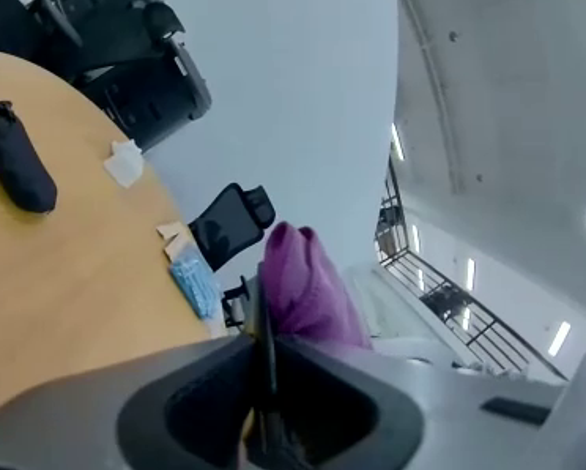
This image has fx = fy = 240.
Q1. Depth-wise, point (375,358) or point (133,115): which comes first?
A1. Point (375,358) sits closer.

Q2. Please give distance of point (375,358) from point (185,171). Round it.
A2. Best guess: 2.2 m.

Q3. Depth estimate for point (185,171), please. Round it.
A3. Point (185,171) sits about 2.0 m away.

Q4. From where this photo was taken, how far away is point (460,171)? Round it.
A4. The depth is 4.7 m.

Q5. Depth reading at point (240,128)? Round it.
A5. Looks like 2.0 m.

